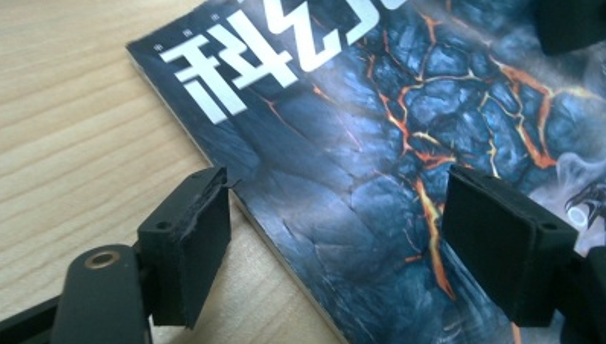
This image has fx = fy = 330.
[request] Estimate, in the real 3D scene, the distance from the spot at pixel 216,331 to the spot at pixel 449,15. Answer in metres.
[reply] 0.152
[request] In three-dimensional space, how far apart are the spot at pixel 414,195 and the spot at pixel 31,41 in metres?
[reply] 0.161
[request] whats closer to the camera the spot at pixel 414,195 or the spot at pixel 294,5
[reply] spot at pixel 414,195
